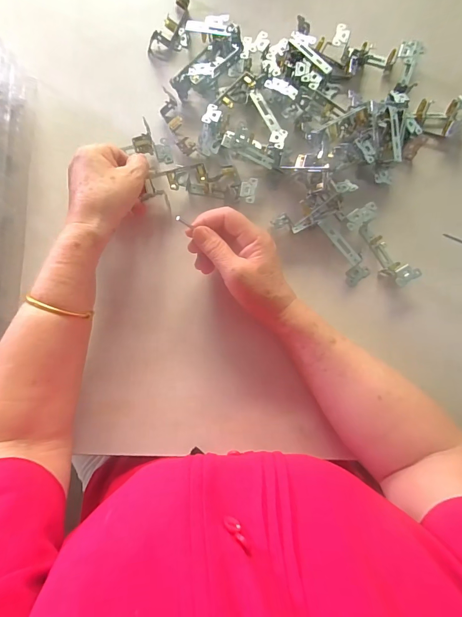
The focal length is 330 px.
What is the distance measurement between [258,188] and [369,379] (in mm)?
267

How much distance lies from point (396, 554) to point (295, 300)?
219 millimetres

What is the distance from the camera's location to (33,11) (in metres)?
0.45

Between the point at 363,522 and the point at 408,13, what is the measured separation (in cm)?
60.7

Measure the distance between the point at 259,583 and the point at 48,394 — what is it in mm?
237

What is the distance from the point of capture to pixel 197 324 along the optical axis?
1.355 feet

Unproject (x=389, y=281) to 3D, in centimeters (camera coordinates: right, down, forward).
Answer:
(19.8, -3.4, 41.9)

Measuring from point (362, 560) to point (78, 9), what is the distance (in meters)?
0.70

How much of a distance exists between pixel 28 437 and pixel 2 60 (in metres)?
0.44

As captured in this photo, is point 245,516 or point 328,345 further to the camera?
point 328,345

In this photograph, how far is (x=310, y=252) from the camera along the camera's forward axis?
1.383 ft

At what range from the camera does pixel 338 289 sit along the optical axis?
416 millimetres

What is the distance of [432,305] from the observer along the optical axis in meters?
0.42

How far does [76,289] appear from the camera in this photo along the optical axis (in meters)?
0.32

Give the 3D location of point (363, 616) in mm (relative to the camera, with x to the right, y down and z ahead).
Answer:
(70, 162, 183)

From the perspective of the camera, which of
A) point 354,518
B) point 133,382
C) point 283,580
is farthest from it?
point 133,382

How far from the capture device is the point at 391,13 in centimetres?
44.7

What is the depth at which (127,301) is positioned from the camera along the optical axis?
16.45 inches

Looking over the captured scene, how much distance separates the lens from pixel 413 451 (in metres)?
0.33

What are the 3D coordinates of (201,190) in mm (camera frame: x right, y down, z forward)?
(-39, -156, 430)

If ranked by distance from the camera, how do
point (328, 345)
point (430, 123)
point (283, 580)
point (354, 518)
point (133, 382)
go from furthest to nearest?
point (430, 123) → point (133, 382) → point (328, 345) → point (354, 518) → point (283, 580)

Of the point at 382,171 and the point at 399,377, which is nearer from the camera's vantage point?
the point at 399,377
